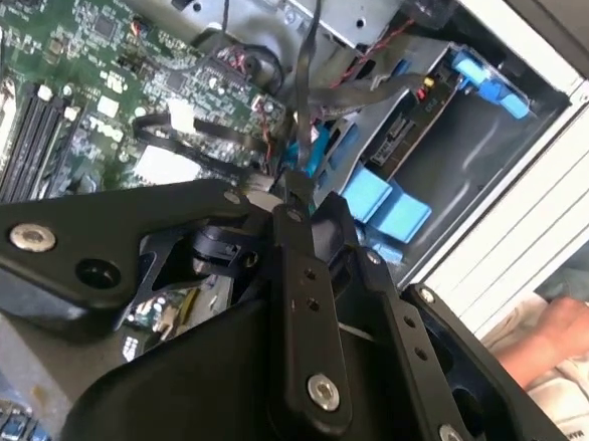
<question>Which one is closer up, the spot at pixel (x=51, y=286) or the spot at pixel (x=71, y=126)?</question>
<answer>The spot at pixel (x=51, y=286).</answer>
<question>Depth-wise, which is further back, the spot at pixel (x=234, y=267) or the spot at pixel (x=379, y=403)?</question>
<answer>The spot at pixel (x=234, y=267).</answer>
<question>Please report the distance between the lens and the spot at pixel (x=582, y=269). Use m.</question>
<answer>Around 0.745 m.</answer>
<question>Please report the distance between the lens and the spot at pixel (x=350, y=158). Use m.</question>
<answer>Around 0.226 m.</answer>
<question>Can you measure the spot at pixel (x=350, y=158) to the spot at pixel (x=582, y=269) (m)?</question>
<answer>Around 0.743 m.</answer>
<question>What's the camera depth reading for the spot at pixel (x=89, y=64) (m)?</question>
<answer>Around 0.293 m.</answer>
<question>How far is the spot at pixel (x=234, y=267) from the spot at pixel (x=51, y=286) (m)?</question>
<answer>Around 0.053 m.</answer>
